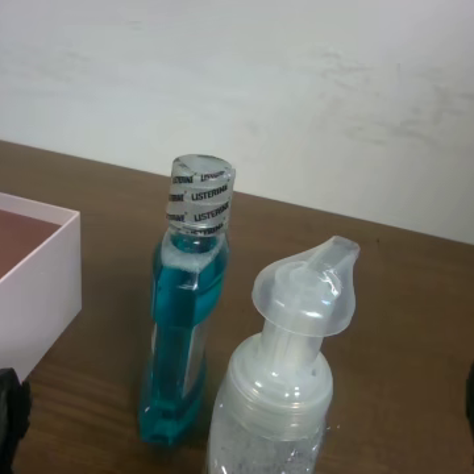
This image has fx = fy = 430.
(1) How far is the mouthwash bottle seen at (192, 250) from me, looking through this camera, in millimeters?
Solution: Measured from the camera, the mouthwash bottle seen at (192, 250) is 209 mm away.
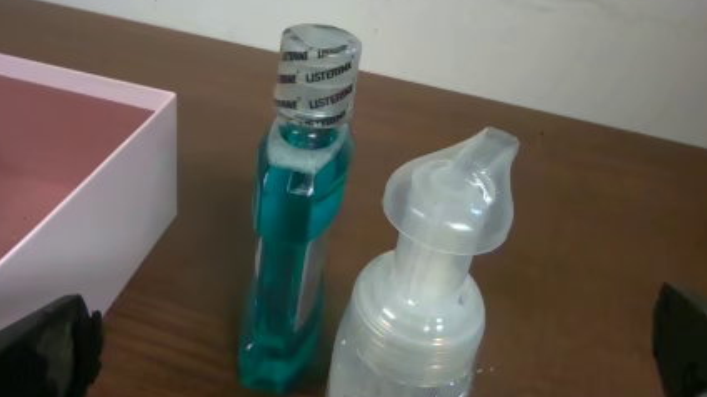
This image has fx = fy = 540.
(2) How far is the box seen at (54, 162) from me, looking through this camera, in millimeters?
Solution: Measured from the camera, the box seen at (54, 162) is 362 mm away.
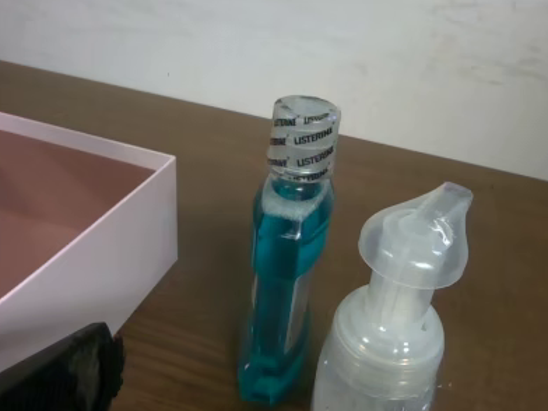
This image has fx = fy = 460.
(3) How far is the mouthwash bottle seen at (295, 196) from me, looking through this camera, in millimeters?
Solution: Measured from the camera, the mouthwash bottle seen at (295, 196) is 210 mm away.
